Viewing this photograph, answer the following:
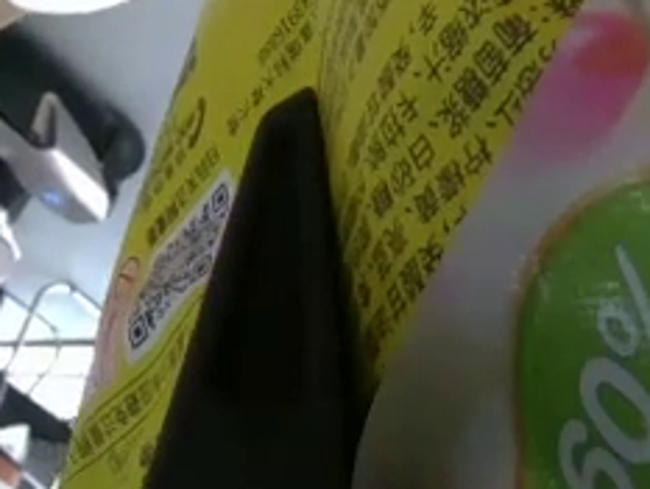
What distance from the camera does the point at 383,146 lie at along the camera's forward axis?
0.099 meters

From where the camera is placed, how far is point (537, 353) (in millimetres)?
78

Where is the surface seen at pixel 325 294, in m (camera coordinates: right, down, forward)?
(0.000, 0.005, 0.094)

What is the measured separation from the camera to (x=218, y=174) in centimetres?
13.1

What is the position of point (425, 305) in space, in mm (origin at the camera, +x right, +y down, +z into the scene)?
(9, 6, 87)

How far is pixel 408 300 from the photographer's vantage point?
9.1cm

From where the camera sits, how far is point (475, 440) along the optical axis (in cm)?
8.2

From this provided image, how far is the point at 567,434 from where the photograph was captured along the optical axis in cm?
7.5

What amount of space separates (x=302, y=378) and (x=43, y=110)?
1.863m

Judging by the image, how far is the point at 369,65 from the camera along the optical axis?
0.339ft

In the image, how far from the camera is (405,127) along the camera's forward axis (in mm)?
97

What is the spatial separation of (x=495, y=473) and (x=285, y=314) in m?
0.026

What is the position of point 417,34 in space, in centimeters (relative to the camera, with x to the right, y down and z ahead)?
(1.0, -2.3, 9.8)

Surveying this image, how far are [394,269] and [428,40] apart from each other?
0.081 ft

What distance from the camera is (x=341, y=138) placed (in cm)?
10.6
